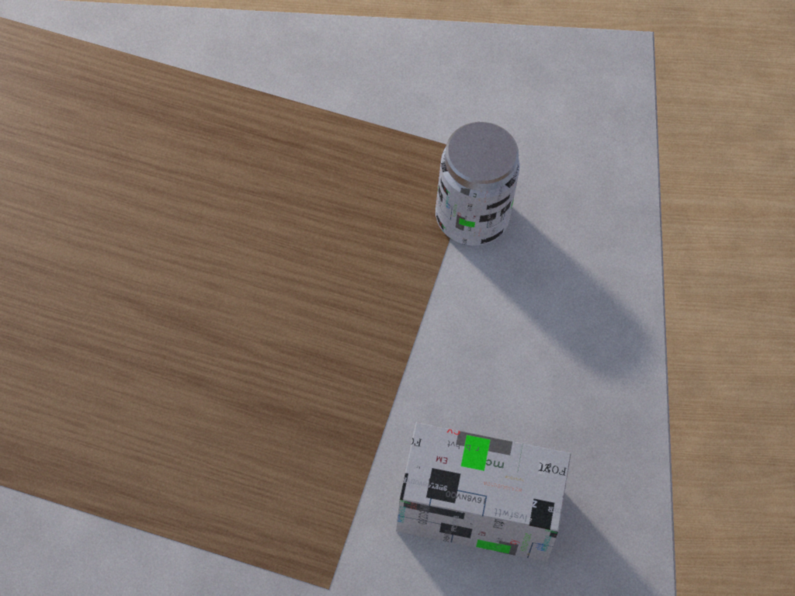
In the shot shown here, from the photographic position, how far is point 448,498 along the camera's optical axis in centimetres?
127.1

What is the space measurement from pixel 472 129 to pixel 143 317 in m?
0.318

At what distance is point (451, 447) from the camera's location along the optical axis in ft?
4.232

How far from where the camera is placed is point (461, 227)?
4.678 feet

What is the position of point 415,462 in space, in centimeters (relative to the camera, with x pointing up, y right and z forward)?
(-12.6, 1.4, 128.3)

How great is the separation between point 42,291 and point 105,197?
104mm

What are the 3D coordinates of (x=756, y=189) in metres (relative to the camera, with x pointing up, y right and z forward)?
(0.148, 0.491, 2.295)

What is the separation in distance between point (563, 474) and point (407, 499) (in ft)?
0.397

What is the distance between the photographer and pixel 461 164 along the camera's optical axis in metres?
1.368

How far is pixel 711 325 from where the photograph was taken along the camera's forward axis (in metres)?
2.197

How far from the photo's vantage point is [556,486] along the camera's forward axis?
50.33 inches

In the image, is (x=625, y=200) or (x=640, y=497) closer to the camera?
(x=640, y=497)

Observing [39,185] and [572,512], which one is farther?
[39,185]

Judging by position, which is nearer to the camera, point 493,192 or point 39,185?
point 493,192

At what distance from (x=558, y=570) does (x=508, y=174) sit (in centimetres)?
32.1

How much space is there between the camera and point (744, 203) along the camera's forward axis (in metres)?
2.284

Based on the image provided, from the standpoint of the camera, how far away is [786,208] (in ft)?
7.489
